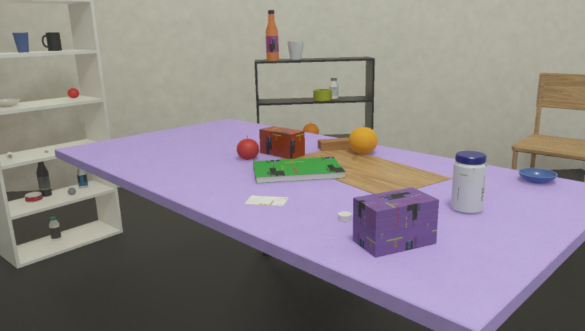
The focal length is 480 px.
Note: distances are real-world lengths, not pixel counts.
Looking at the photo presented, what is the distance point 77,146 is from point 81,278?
3.312 ft

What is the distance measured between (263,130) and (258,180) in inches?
11.53

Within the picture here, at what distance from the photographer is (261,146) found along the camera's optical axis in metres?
1.447

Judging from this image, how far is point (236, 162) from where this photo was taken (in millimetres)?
1366

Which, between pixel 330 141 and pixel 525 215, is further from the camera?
pixel 330 141

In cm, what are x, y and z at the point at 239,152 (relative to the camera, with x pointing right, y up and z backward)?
(-14.9, 3.8, -136.6)

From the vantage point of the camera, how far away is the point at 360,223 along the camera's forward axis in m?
0.808

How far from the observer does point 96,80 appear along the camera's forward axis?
266.6 cm

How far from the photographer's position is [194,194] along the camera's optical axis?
43.59 inches

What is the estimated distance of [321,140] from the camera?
4.866 feet

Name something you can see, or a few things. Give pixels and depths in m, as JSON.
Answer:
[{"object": "block", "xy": [334, 144], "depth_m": 1.464}, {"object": "box", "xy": [282, 142], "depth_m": 1.383}, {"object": "bowl", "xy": [537, 173], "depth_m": 1.161}, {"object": "jar", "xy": [468, 182], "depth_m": 0.925}]

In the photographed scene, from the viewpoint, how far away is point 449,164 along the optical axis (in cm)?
129.4

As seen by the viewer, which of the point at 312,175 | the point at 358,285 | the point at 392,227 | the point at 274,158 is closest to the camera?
the point at 358,285

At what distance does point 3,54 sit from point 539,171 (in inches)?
90.71

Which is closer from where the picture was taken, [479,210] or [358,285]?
[358,285]

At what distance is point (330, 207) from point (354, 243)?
0.577ft

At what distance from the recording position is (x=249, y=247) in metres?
2.639

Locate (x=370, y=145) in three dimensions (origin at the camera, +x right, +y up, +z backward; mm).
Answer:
(224, 56, -1379)
